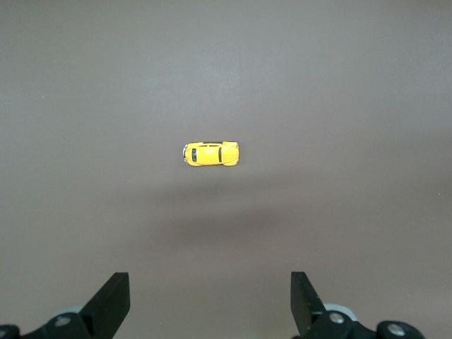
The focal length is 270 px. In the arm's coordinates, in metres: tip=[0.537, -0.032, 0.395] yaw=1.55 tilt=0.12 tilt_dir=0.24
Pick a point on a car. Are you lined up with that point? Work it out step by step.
Car: at (210, 154)
Going straight down, the gripper lands at: (216, 165)
Offset right in the image ≈ -0.010 m
Offset up in the image ≈ 0.023 m
Image right, in the arm's axes = (cos(yaw), sin(yaw)) = (cos(1.55), sin(1.55)) = (0.021, 1.000)
Image up, in the arm's axes = (-sin(yaw), cos(yaw)) = (-1.000, 0.021)
Move = offset right × image right + offset up × image up = -0.010 × (0.021, 1.000) + 0.023 × (-1.000, 0.021) = (-0.023, -0.010) m
Target = tip + move = (0.537, -0.032) + (-0.023, -0.010) = (0.514, -0.042) m
Length of the move = √((-0.023)² + (-0.010)²) = 0.025 m
Lined up (within 0.02 m)? 0.025 ≥ 0.02, so no
